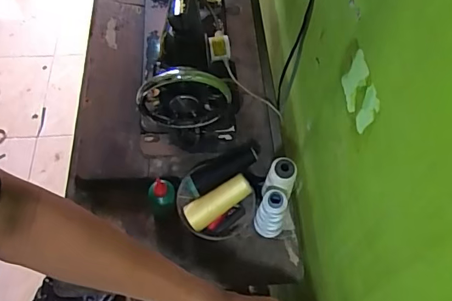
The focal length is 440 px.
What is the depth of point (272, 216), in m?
0.664
